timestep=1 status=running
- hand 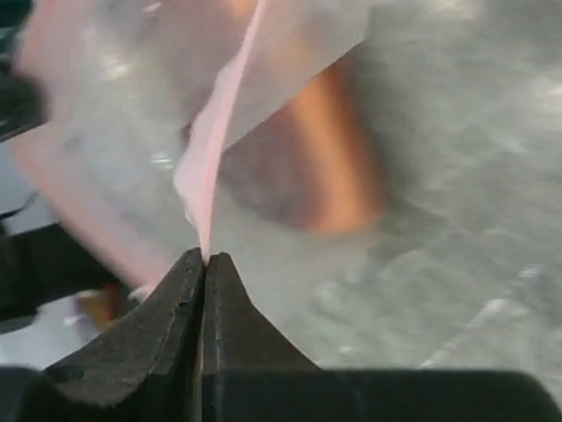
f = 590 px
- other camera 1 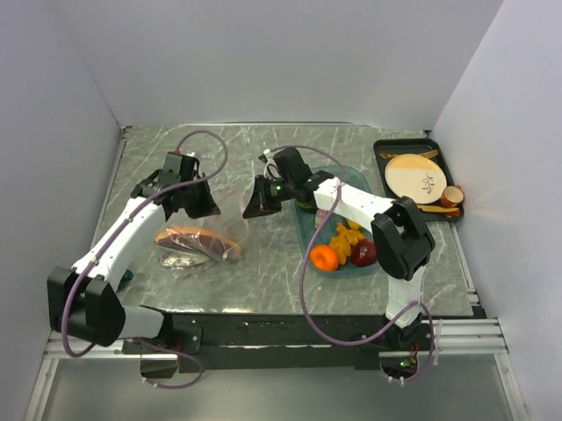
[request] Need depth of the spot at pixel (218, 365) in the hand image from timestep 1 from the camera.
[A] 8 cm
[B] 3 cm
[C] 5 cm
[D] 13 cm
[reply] [A] 8 cm
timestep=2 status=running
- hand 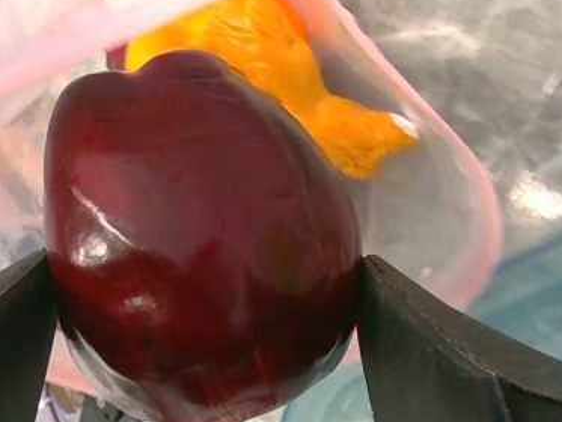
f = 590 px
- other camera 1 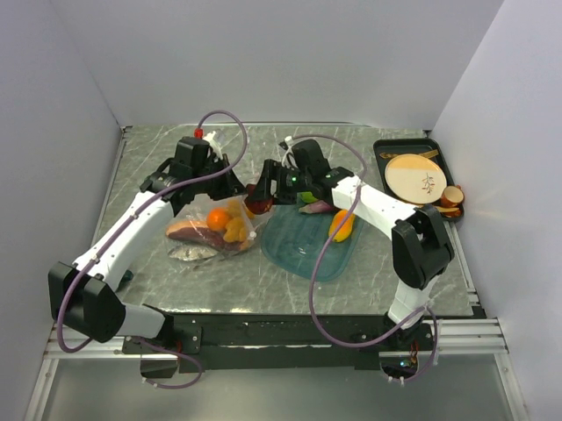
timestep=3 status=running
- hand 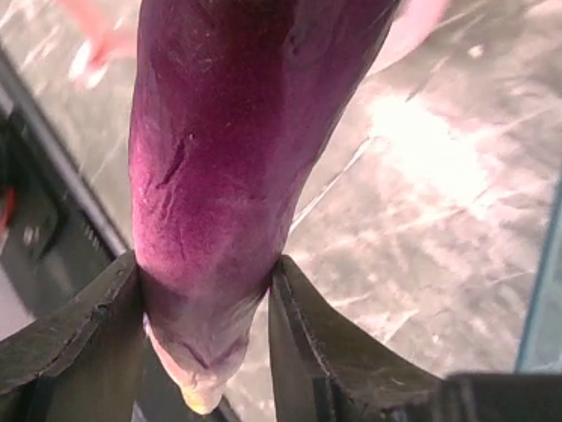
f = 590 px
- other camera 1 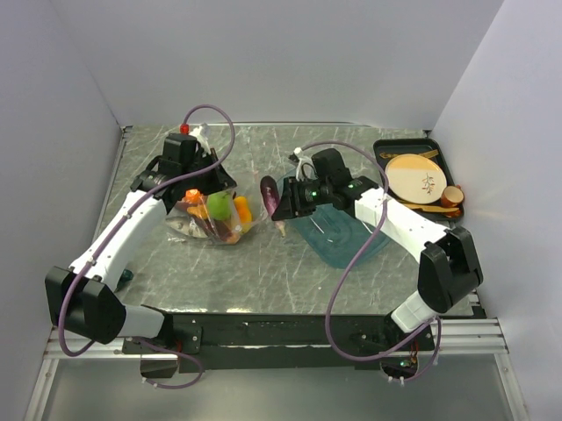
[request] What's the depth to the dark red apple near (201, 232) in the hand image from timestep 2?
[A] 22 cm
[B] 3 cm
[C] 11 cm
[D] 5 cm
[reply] [C] 11 cm
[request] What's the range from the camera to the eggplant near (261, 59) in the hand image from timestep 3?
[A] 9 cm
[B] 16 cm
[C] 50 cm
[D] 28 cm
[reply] [A] 9 cm
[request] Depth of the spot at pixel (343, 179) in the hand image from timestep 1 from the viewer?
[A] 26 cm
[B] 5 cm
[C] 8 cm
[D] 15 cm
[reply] [A] 26 cm
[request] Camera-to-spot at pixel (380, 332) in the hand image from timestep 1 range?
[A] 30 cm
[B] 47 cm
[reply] [A] 30 cm
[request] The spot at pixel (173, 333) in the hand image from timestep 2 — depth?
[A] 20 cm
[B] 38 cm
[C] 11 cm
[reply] [C] 11 cm
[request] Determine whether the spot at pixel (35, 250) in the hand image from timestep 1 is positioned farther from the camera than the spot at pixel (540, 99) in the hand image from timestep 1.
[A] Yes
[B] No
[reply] [A] Yes
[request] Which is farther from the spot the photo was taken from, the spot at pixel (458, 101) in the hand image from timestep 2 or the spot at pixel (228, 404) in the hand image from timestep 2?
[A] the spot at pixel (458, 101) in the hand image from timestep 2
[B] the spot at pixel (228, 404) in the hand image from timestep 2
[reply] [A] the spot at pixel (458, 101) in the hand image from timestep 2
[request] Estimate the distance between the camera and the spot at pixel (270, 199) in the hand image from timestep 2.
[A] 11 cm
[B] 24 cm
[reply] [A] 11 cm
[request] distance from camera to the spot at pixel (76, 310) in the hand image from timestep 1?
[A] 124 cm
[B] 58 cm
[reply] [B] 58 cm
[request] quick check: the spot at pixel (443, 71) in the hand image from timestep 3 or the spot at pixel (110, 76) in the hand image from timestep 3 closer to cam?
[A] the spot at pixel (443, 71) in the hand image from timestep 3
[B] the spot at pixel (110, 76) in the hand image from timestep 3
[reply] [A] the spot at pixel (443, 71) in the hand image from timestep 3
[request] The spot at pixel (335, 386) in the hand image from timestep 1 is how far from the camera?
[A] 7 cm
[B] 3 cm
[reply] [B] 3 cm
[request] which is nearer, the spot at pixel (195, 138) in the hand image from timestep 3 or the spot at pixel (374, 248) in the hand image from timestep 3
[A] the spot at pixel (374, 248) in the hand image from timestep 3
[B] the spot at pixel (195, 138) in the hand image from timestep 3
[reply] [B] the spot at pixel (195, 138) in the hand image from timestep 3
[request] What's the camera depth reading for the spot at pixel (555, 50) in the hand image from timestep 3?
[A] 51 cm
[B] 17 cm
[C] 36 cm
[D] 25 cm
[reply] [D] 25 cm
